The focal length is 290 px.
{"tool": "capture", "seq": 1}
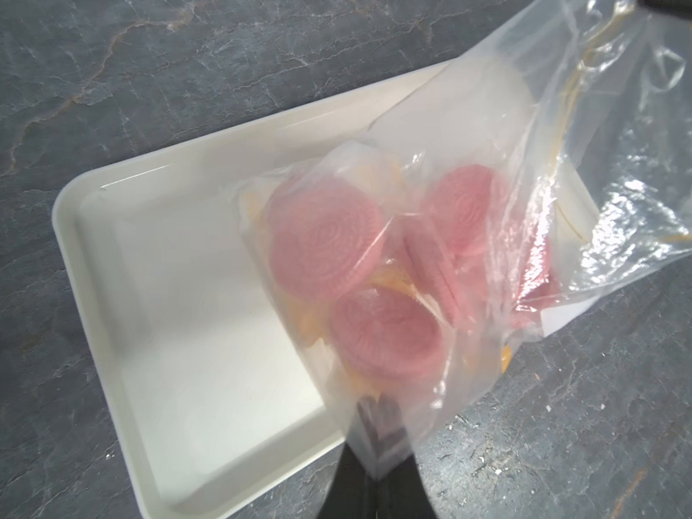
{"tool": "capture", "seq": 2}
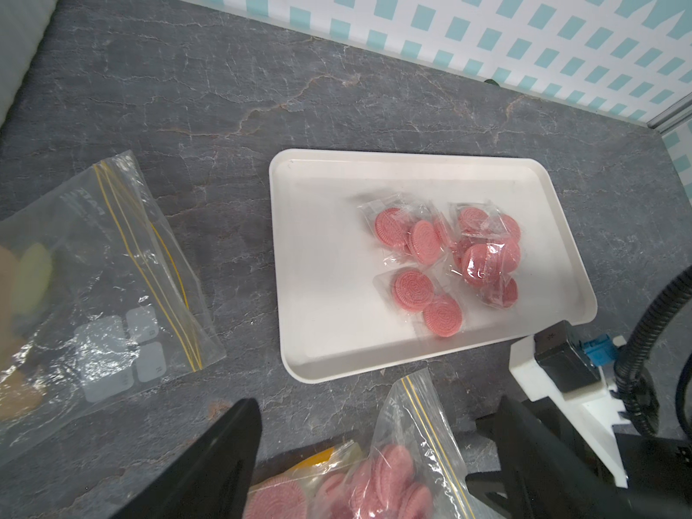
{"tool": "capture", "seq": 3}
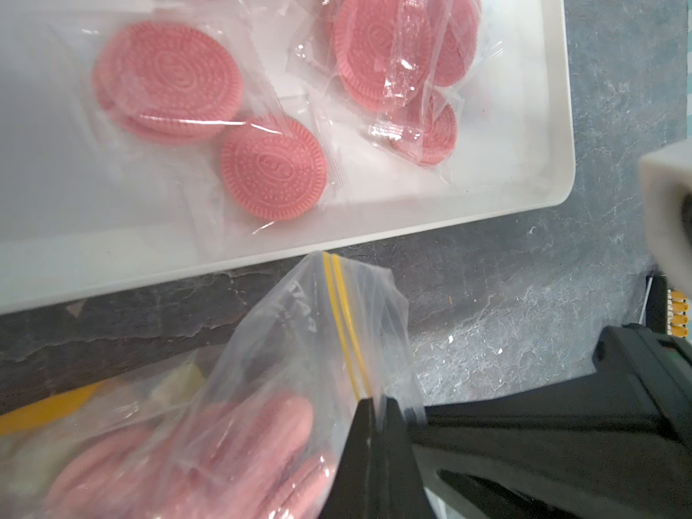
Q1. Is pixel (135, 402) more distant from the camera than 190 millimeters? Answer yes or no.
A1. no

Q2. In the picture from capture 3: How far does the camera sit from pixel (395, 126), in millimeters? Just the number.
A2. 144

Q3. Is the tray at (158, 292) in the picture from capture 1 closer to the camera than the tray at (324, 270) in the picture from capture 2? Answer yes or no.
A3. yes

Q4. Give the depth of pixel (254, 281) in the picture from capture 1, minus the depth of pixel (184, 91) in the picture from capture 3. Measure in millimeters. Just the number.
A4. 119

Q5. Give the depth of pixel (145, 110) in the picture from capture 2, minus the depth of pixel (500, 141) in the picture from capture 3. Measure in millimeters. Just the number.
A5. 128

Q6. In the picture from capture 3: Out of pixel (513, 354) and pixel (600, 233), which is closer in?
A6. pixel (513, 354)

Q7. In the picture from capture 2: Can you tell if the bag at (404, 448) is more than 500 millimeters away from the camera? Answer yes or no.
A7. no

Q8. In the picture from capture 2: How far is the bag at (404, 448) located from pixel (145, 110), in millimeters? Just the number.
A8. 408

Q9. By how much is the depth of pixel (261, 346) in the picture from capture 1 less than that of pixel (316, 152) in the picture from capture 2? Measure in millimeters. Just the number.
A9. 106

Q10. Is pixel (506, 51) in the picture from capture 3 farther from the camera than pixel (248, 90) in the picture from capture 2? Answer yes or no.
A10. no

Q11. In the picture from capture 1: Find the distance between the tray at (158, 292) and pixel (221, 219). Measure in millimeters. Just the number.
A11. 64

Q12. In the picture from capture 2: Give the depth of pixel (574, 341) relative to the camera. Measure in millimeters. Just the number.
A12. 170

